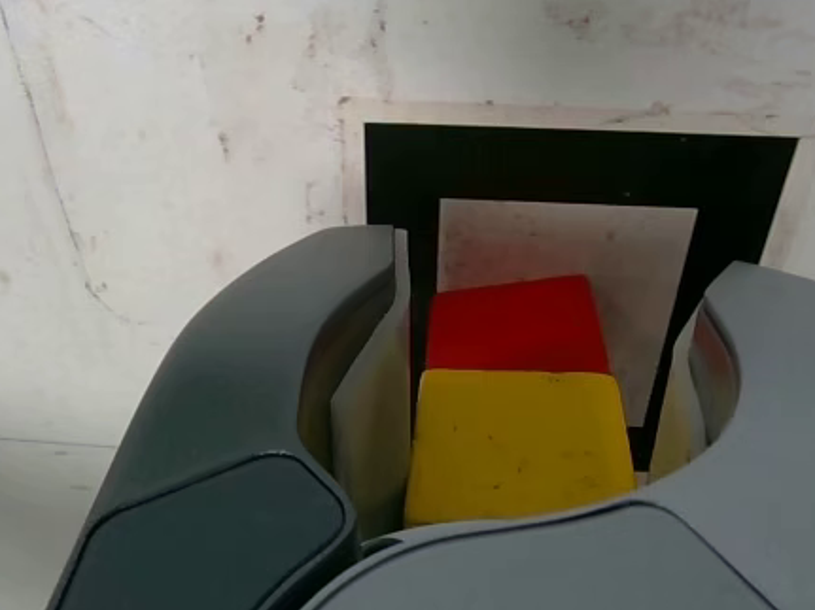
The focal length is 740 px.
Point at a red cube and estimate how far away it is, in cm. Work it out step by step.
Location: (541, 325)
Endpoints: (430, 324), (598, 324)
Apparent span = 598 - 430 = 168 px
Physical span ~ 4.0 cm
Depth = focal length * physical span / apparent span = 740 * 4.0 / 168 = 17.6 cm
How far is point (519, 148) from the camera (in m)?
0.170
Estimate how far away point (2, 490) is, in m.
0.259
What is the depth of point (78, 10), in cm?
16.1
